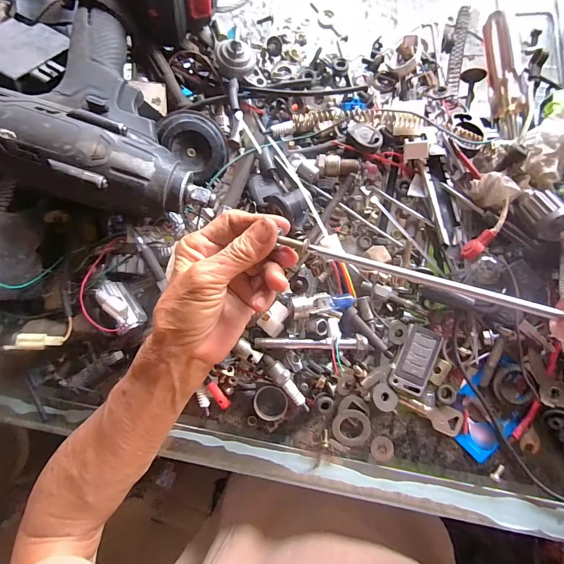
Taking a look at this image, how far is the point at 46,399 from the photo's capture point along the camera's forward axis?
317 millimetres

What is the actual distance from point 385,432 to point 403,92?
1.060 ft

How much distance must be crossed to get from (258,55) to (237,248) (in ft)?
0.798

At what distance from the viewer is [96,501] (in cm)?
26.4

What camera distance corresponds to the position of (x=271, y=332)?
0.298m

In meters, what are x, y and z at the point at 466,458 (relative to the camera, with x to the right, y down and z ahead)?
(0.161, 0.154, 0.292)

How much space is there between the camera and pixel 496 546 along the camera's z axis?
0.966 m

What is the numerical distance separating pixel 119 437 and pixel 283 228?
19.9cm

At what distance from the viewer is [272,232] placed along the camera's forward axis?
21.0 centimetres

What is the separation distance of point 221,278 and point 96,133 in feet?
0.475

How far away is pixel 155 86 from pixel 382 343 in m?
0.314

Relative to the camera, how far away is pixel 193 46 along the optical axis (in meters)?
0.345

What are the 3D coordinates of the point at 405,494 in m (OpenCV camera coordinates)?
(0.110, 0.189, 0.297)

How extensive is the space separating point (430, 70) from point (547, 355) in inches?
11.19

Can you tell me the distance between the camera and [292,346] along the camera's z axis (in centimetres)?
29.6

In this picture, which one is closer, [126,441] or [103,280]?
[126,441]

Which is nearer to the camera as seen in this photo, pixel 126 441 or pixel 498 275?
pixel 126 441

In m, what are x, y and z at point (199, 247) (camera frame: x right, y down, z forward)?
(-0.060, -0.025, 0.241)

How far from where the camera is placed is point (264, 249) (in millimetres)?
214

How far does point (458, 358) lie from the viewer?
0.954 feet

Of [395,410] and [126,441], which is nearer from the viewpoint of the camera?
[126,441]
